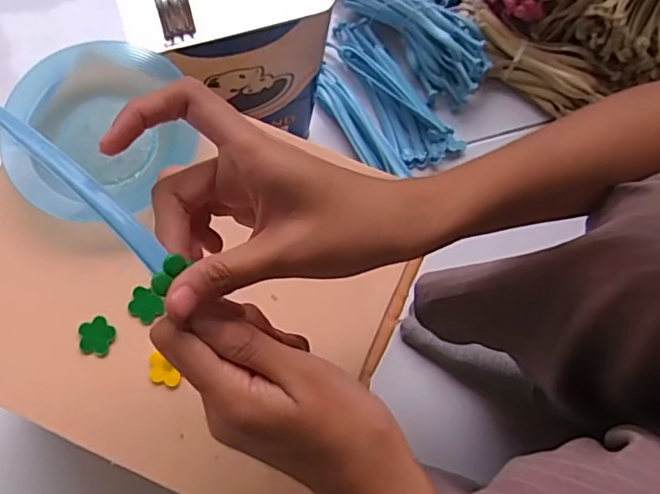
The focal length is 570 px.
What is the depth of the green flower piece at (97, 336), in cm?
35.4
